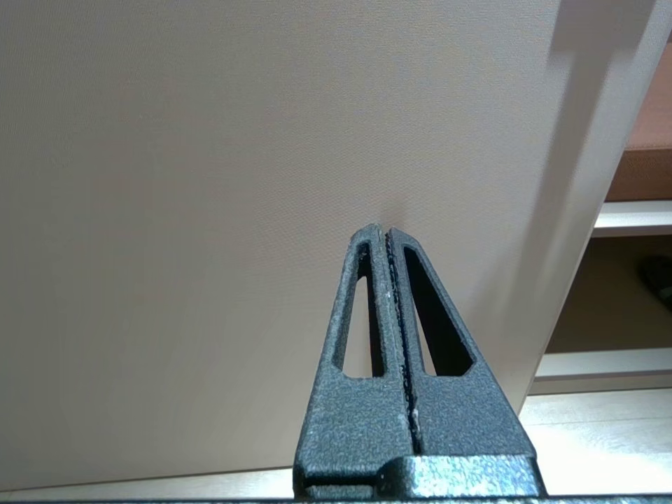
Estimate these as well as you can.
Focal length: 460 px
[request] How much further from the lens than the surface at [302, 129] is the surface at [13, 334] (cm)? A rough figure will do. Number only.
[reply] 16
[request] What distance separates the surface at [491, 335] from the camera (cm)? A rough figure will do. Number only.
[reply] 62
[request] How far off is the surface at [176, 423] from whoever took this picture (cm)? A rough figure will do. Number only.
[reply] 72
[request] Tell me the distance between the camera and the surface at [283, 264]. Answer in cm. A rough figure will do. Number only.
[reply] 52
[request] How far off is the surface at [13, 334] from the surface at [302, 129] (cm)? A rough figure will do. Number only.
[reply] 46
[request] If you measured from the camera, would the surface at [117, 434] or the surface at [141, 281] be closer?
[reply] surface at [141, 281]
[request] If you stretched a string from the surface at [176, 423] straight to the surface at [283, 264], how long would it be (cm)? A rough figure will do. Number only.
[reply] 38
